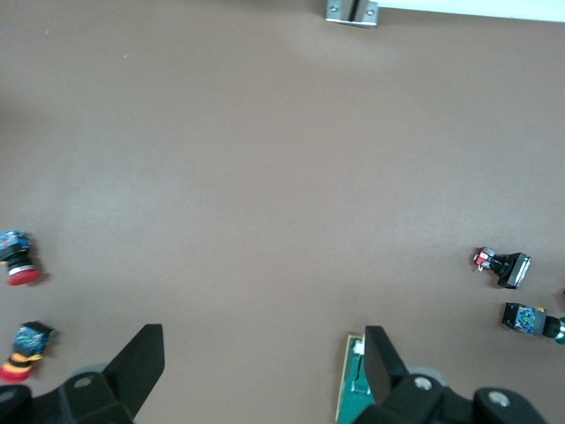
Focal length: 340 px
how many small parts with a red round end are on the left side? two of them
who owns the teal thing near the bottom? i can't tell who owns it from the photo.
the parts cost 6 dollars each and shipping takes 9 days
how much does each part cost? each part costs 6 dollars.
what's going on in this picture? a plain grayish-brown surface with a few small parts at the left and right sides, a teal piece near the bottom, and black gripper fingers poking in from the bottom edge.
Camera-to-point x=184, y=304 range? 50.3 cm
How much distance separates the camera from the switch at x=353, y=389? 45.4 cm
